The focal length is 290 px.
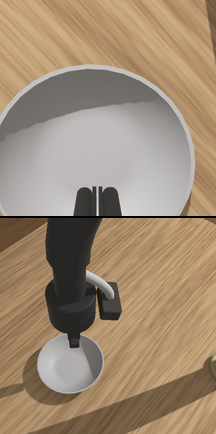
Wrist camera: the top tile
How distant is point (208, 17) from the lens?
0.227 metres

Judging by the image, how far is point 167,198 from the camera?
223 mm

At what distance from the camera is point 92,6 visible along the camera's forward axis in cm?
22.2

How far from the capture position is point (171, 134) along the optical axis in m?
0.216

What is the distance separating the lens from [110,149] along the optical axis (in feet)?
0.769

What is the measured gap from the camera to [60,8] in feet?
0.726

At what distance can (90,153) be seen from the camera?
23.4 centimetres

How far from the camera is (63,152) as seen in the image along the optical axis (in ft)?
0.765

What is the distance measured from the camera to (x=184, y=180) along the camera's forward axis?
0.214m
